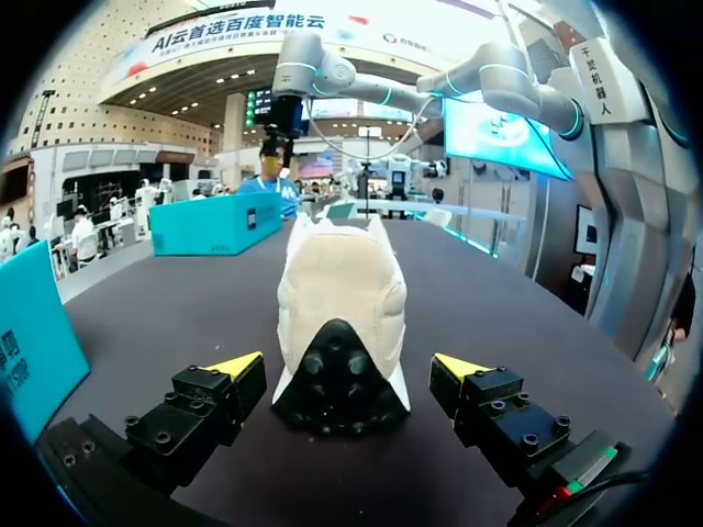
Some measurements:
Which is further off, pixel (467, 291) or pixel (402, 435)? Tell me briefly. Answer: I think pixel (467, 291).
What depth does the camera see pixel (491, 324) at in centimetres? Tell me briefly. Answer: It's roughly 23.9 centimeters from the lens.
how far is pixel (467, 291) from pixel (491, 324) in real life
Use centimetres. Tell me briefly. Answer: ~9.6 centimeters
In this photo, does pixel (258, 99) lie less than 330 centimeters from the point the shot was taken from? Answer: no
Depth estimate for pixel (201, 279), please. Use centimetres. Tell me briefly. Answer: The depth is 35.3 centimeters.
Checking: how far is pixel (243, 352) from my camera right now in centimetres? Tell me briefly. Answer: It's about 19.2 centimeters away.
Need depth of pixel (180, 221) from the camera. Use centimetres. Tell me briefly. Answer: Approximately 46.1 centimeters.
